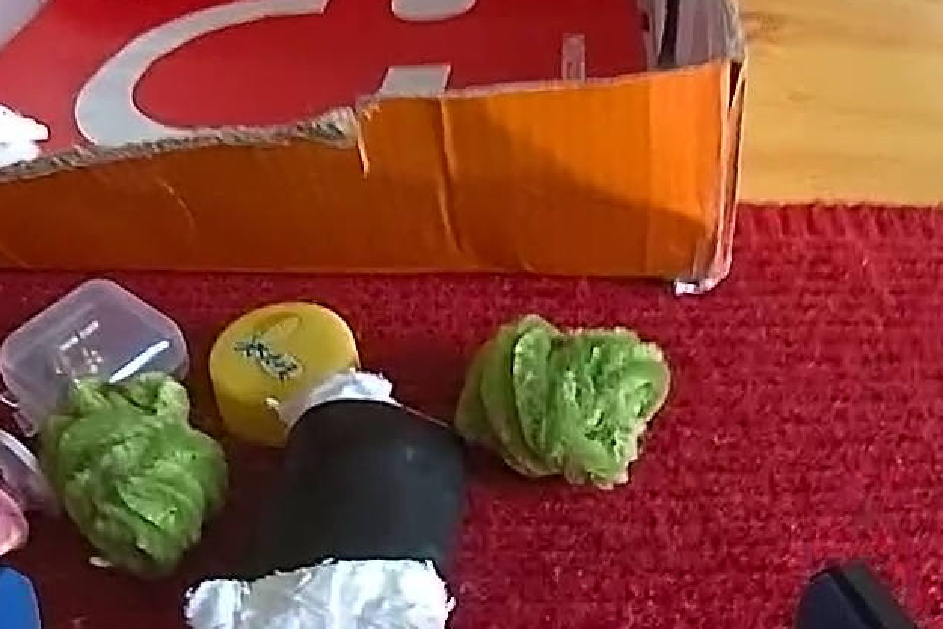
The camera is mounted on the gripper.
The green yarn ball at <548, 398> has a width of 0.037 meters.
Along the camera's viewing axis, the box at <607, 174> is 0.191 meters out.
